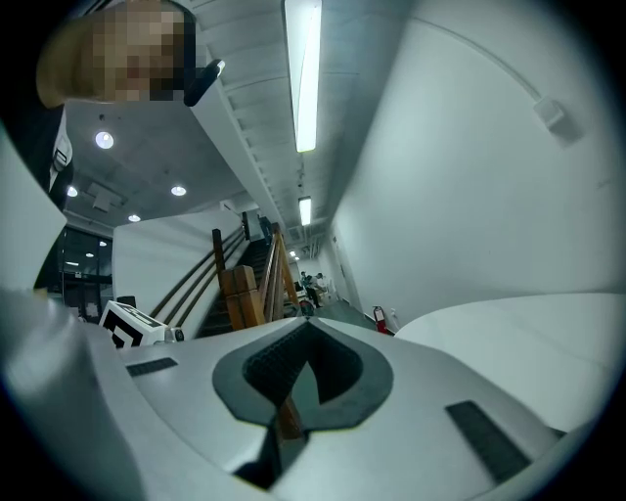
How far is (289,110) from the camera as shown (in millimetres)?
1114

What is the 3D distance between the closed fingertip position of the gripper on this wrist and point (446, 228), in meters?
1.04

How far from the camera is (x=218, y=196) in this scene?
18.264 ft

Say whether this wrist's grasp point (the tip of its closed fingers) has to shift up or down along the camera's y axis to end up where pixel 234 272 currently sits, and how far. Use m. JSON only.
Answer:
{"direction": "down", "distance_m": 0.100}

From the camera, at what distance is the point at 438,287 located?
2.877 feet

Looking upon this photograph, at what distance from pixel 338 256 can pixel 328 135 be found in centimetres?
279.2

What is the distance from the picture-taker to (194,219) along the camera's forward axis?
8.026 feet

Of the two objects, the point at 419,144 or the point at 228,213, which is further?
the point at 228,213

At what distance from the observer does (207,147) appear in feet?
11.21

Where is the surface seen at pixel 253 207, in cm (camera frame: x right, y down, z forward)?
(-290.5, -190.3, 675.5)

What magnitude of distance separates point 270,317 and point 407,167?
1.62 m

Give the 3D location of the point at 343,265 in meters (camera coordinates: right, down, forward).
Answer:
(0.738, 0.455, 3.557)

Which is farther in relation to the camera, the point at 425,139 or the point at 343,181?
the point at 343,181

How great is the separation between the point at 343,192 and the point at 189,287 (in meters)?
2.91

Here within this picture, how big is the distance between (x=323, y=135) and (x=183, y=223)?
2.66 metres

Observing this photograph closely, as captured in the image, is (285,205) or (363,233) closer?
(363,233)

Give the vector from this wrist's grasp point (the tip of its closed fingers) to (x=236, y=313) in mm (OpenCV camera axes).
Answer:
(-450, 339, 664)

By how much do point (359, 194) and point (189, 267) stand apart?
2.85m

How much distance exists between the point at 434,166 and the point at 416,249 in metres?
0.64

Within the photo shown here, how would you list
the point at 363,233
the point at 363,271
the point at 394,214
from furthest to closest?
the point at 363,271 → the point at 363,233 → the point at 394,214

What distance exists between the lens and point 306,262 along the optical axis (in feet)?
20.16

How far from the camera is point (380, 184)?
1297 mm

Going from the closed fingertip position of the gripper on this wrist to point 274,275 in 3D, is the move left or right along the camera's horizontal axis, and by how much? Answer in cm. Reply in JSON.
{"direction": "left", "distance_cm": 48.7}

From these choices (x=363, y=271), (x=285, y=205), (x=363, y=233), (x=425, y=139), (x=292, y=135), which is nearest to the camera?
(x=425, y=139)

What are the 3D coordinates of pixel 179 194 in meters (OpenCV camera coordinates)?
(-5.070, -2.000, 4.263)

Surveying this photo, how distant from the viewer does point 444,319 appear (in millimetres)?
535

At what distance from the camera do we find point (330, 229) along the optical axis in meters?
3.87
